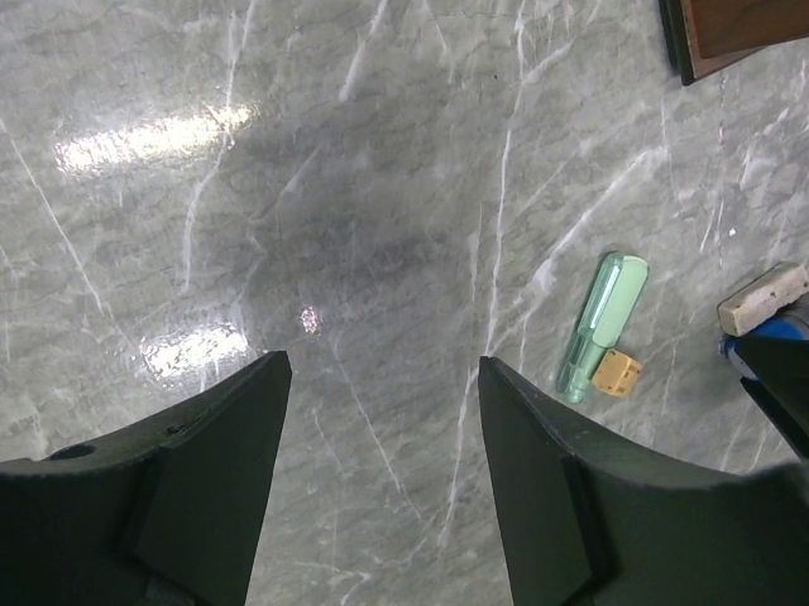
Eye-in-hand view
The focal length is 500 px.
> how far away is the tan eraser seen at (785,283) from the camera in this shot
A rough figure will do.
286 millimeters
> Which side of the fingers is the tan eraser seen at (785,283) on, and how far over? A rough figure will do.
228 millimeters right
